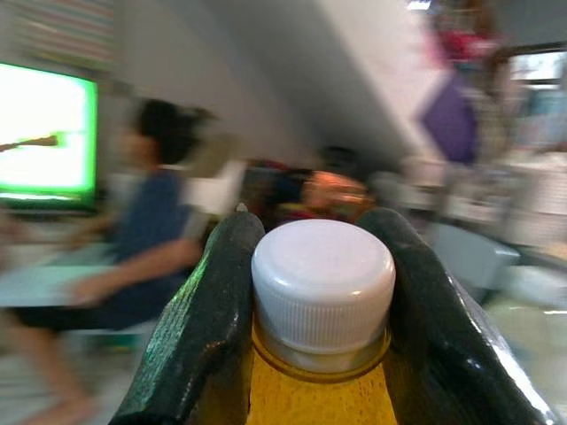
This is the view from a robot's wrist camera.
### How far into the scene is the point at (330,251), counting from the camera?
Roughly 7.0 cm from the viewpoint.

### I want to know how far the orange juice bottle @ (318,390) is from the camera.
6.7 cm or so.

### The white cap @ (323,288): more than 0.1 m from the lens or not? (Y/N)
N.

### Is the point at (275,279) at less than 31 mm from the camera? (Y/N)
N.

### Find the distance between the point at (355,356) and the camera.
Around 6.5 cm.

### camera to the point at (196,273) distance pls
6.9 cm from the camera.

